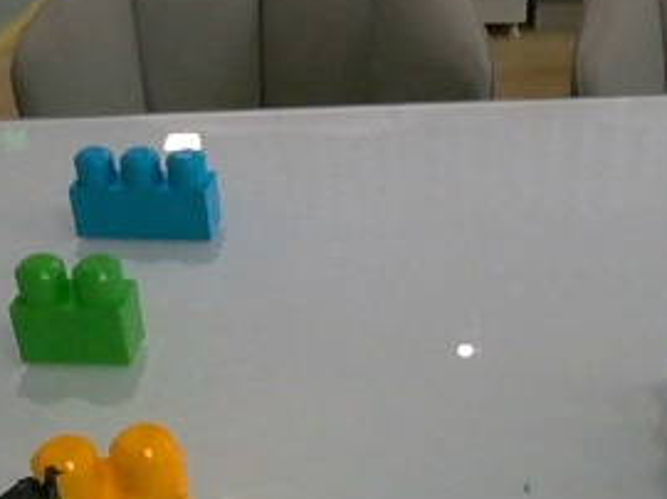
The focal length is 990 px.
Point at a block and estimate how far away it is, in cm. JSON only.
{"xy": [134, 201], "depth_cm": 66.4}
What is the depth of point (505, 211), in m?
0.714
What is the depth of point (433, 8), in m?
0.982
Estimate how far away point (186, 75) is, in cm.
107.9
